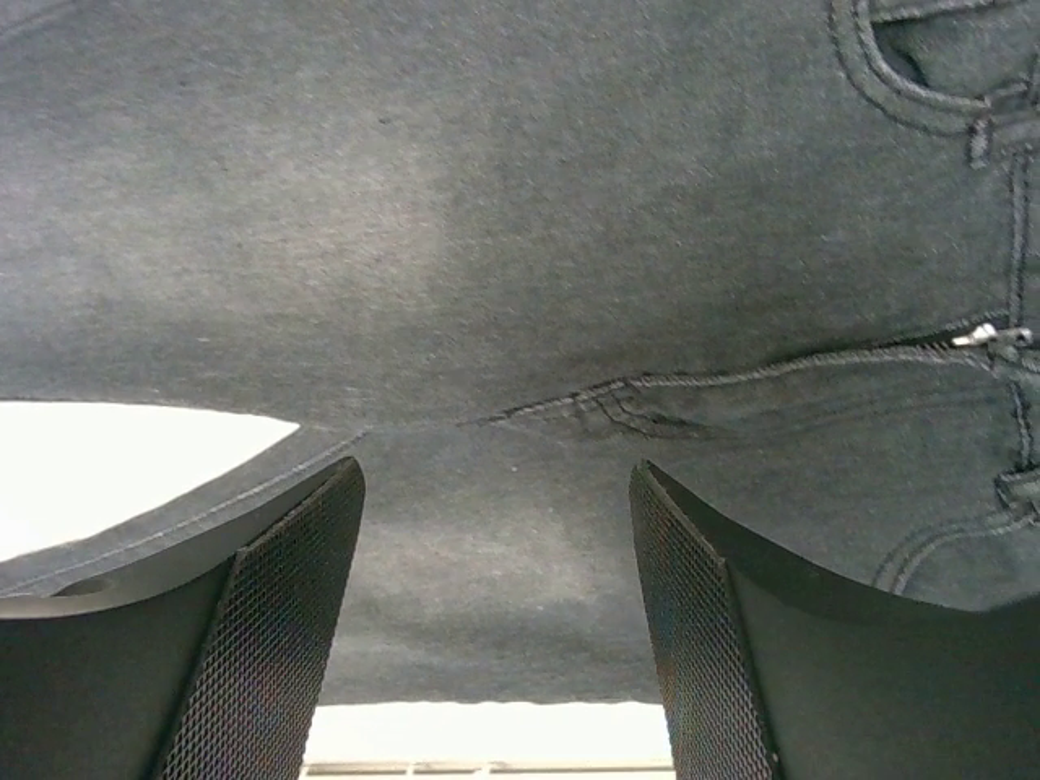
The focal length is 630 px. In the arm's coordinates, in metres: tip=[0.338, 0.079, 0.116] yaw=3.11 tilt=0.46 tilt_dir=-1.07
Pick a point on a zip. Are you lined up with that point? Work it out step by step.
Zip: pixel (983, 337)
Going straight down, the gripper lands at: (567, 339)
Error right in the picture ≈ 0.133 m
Error up in the picture ≈ 0.012 m
Picture right, in the arm's axes = (cos(yaw), sin(yaw)) = (cos(3.11), sin(3.11)) = (-1.000, 0.032)
Picture up, in the arm's axes = (-sin(yaw), cos(yaw)) = (-0.032, -1.000)
Move = error right · picture right + error up · picture up = 0.133 · (-1.000, 0.032) + 0.012 · (-0.032, -1.000) = (-0.133, -0.008) m
Target = tip + move = (0.338, 0.079) + (-0.133, -0.008) = (0.205, 0.071) m
Length of the move = √((-0.133)² + (-0.008)²) = 0.133 m
Lined up (within 0.02 m)? 0.133 ≥ 0.02, so no
